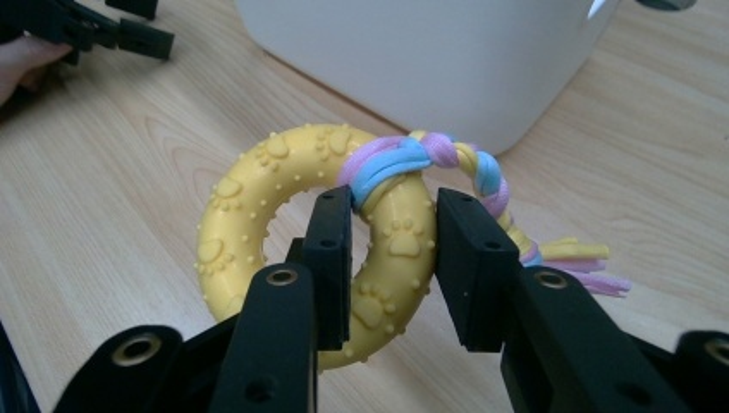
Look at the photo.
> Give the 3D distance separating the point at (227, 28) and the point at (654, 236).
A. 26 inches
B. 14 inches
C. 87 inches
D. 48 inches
B
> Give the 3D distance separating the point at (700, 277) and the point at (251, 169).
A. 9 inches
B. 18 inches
A
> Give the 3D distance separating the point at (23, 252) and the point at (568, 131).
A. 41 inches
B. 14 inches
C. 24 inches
B
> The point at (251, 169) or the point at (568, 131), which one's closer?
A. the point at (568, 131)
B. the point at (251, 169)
B
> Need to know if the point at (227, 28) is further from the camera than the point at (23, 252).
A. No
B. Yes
B
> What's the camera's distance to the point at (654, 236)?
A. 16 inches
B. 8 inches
B
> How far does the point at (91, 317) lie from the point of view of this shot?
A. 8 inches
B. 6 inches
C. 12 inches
A
